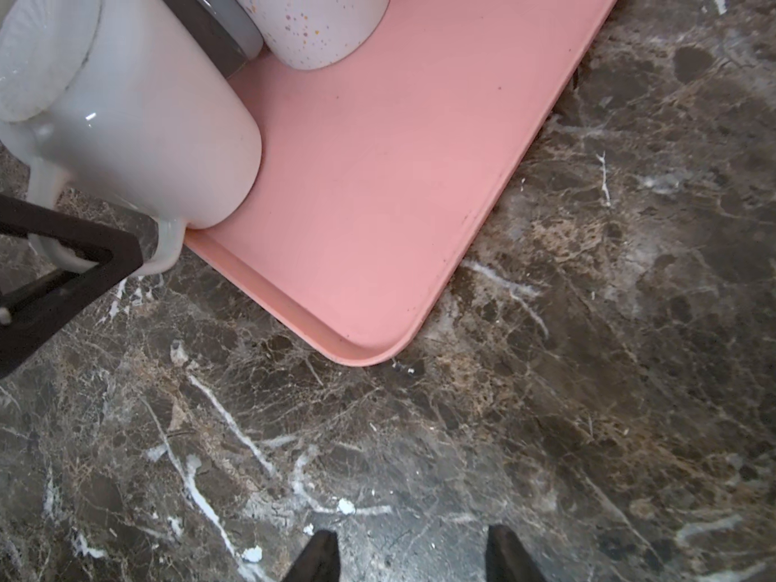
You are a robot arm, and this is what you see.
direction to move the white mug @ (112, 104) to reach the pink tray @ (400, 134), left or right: right
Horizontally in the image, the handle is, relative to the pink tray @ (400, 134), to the left.
